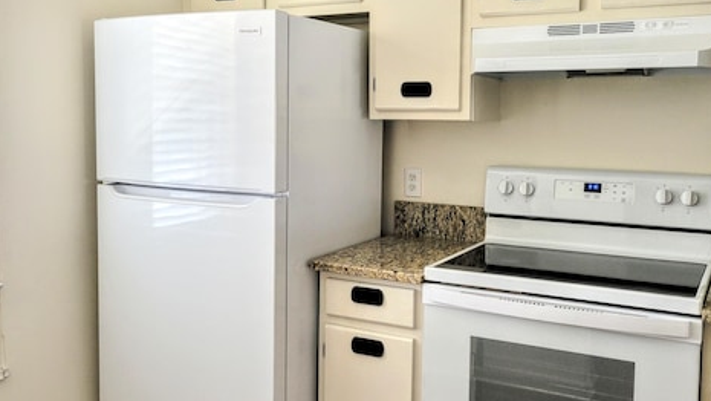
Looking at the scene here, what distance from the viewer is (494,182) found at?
2.50m

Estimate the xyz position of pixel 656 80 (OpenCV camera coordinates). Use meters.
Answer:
(0.97, -0.39, 2.30)

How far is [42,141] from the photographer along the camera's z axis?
2.29m

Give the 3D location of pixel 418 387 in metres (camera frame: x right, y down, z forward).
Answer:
(0.19, 0.56, 2.18)

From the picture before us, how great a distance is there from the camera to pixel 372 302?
2.23 m

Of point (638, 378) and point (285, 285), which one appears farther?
point (285, 285)

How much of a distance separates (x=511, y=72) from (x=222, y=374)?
1284mm

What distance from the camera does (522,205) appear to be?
2463mm

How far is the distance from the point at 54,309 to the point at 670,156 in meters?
2.06

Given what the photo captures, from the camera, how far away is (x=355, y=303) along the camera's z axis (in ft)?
7.40

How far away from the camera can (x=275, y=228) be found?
82.6 inches

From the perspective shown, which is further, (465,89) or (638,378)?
(465,89)

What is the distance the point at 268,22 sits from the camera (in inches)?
80.0

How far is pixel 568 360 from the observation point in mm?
1921

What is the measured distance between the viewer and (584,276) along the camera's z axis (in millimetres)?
2069

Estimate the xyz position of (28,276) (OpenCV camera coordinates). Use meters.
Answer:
(-1.03, 0.24, 2.28)

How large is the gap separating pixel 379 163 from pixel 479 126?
0.39 m

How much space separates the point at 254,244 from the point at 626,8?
4.19 feet

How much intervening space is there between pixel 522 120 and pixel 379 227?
2.16 ft

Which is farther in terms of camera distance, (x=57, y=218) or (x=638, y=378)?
(x=57, y=218)

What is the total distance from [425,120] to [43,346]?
147 centimetres
